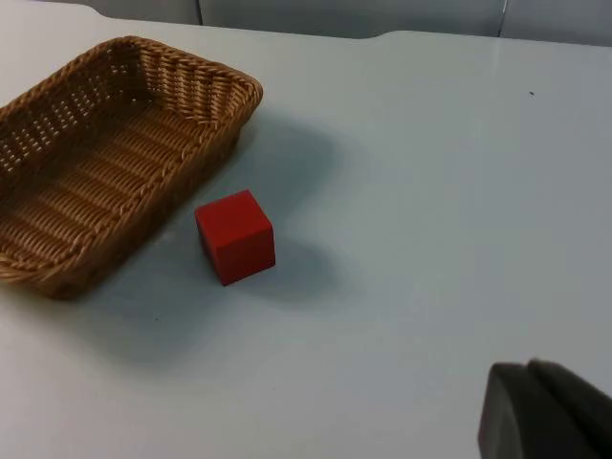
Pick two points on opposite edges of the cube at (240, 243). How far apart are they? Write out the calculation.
Real size ≈ 6.9 cm
Opposite edges: (222, 198), (253, 275)
Size in pixels = √((253 - 222)² + (275 - 198)²) = 83 px
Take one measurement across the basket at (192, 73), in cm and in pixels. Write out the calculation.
Real size ≈ 18.6 cm
Opposite edges: (34, 85), (167, 218)
Size in pixels = √((167 - 34)² + (218 - 85)²) = 188 px
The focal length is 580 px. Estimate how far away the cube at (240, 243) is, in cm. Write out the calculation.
Depth = focal length × real size / size in pixels = 580 × 6.9 / 83 = 48.2 cm
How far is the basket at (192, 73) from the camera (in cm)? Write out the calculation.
Depth = focal length × real size / size in pixels = 580 × 18.6 / 188 = 57.4 cm
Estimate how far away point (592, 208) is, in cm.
55.4
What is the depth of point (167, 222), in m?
0.539
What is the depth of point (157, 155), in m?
0.594
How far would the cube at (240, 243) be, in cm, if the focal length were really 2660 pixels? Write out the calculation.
Depth = focal length × real size / size in pixels = 2660 × 6.9 / 83 = 221.1 cm
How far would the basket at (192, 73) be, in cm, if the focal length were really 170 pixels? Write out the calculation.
Depth = focal length × real size / size in pixels = 170 × 18.6 / 188 = 16.8 cm
